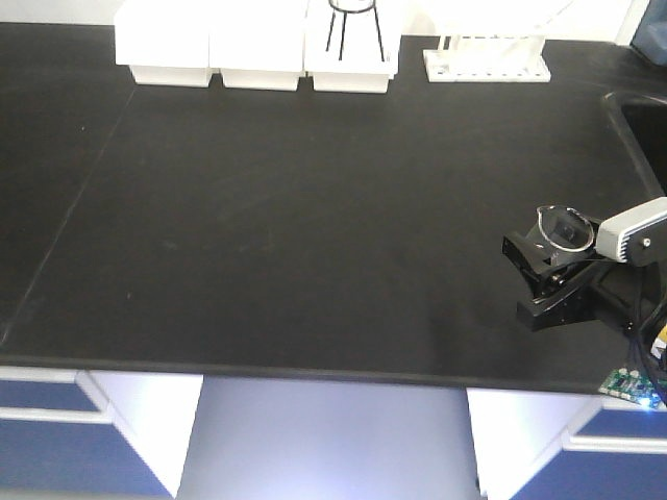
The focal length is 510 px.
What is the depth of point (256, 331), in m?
0.592
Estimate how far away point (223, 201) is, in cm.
72.9
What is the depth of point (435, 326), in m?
0.596
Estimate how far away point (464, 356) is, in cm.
57.5
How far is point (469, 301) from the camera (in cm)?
62.7
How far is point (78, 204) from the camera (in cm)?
73.7
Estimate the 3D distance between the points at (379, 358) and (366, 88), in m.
0.518
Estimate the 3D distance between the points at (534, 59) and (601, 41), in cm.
22.2
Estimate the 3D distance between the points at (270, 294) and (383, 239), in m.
0.169
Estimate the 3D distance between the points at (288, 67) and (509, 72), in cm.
40.9
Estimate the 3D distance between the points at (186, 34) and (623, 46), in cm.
86.1
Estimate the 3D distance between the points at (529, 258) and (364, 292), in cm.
23.4
